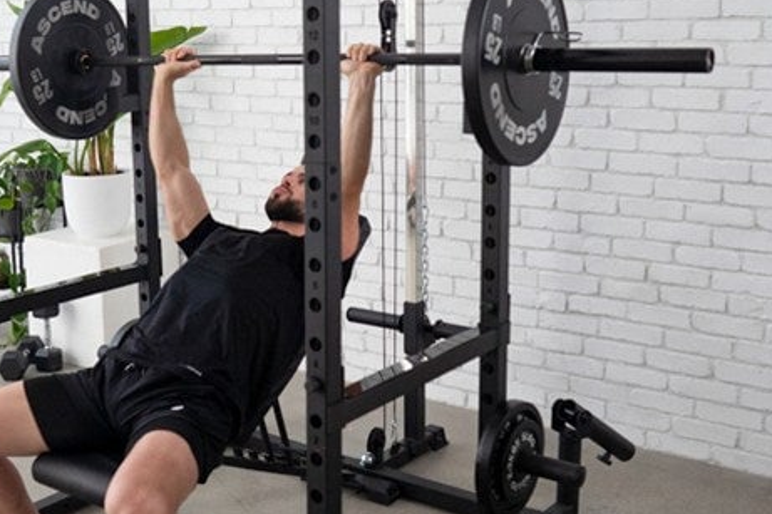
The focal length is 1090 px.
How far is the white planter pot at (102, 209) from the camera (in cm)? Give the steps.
Opposite edges: (63, 205), (133, 205)
Real size ~ 27.2 cm
Apparent size = 133 - 63 = 70 px
Depth = focal length * real size / apparent size = 1090 * 27.2 / 70 = 423.5 cm
